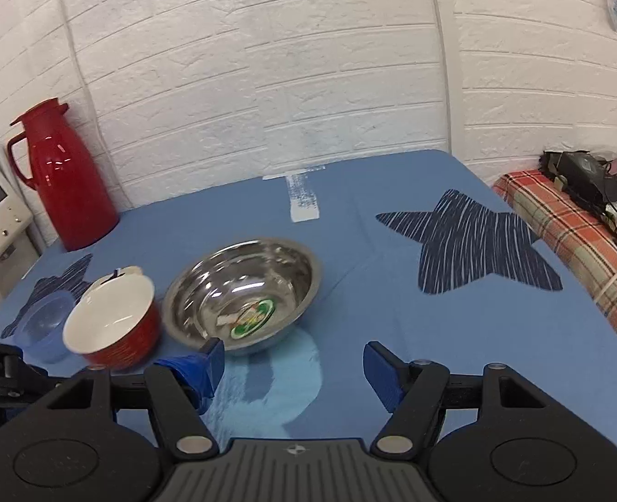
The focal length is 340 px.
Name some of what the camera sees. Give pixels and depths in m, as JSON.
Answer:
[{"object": "red thermos", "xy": [67, 174], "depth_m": 0.507}, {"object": "blue tablecloth", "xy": [389, 330], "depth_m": 0.280}]

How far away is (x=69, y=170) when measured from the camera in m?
0.507

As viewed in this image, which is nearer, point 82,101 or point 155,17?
point 155,17

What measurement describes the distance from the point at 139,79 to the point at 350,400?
0.619 meters

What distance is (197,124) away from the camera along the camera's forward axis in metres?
0.580

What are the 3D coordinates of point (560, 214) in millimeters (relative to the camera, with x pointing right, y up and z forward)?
(453, 69, 490)

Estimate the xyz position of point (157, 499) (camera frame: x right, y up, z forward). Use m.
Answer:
(-0.023, -0.038, 0.038)

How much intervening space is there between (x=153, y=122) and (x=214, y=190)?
0.602 ft

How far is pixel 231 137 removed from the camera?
59.9 centimetres

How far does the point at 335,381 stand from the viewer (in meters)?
0.247

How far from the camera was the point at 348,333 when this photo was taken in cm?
28.7

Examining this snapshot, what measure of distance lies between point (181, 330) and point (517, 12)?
769 mm

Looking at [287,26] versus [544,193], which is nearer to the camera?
[287,26]

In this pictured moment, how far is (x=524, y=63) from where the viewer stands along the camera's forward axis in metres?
0.511

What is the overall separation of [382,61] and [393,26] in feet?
0.230

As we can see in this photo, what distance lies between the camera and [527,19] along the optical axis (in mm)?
457

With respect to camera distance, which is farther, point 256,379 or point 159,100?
point 159,100

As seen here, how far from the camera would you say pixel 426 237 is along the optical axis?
378 mm
